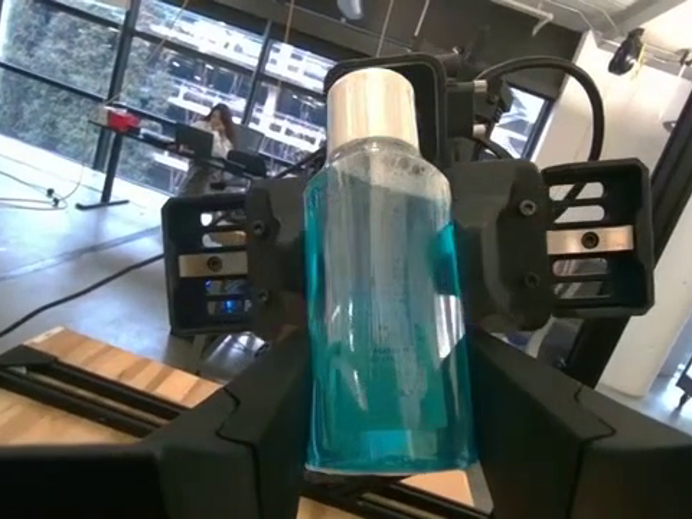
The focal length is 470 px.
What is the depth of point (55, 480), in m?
0.035
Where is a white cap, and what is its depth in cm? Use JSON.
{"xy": [371, 95], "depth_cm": 11.0}
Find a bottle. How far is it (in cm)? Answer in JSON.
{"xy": [391, 376], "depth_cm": 8.7}
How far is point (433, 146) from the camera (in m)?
0.186
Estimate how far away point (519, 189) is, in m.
0.158
